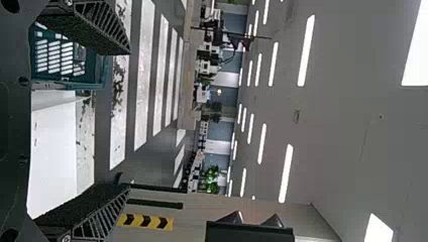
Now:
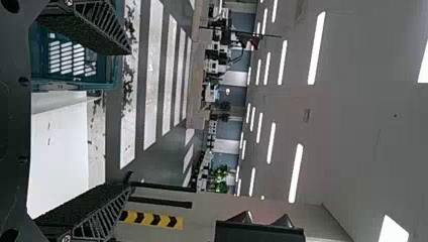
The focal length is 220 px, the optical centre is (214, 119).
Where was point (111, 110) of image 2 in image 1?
[101, 110]
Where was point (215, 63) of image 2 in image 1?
[207, 63]
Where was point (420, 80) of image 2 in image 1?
[404, 82]
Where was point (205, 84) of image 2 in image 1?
[196, 84]
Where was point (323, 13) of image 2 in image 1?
[313, 16]
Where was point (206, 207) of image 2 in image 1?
[197, 207]
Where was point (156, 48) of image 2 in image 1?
[148, 48]
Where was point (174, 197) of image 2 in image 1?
[164, 198]
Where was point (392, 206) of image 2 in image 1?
[377, 204]
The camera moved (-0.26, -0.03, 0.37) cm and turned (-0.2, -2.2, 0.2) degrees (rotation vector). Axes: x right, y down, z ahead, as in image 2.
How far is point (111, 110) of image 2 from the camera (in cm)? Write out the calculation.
In image 1: (101, 110)
Lens distortion: small
With the camera's turn undone = (101, 110) rotated by (0.2, 2.2, -0.2) degrees = (111, 110)
Shift in x = 111 - 111 = 0 px, too small to triangulate
Depth ≈ 222.3 cm
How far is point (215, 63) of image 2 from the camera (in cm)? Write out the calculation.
In image 1: (207, 63)
Lens distortion: small
With the camera's turn undone = (207, 63) rotated by (0.2, 2.2, -0.2) degrees = (215, 62)
Shift in y = 62 - 63 = -1 px, too small to triangulate
Depth ≈ 887.8 cm
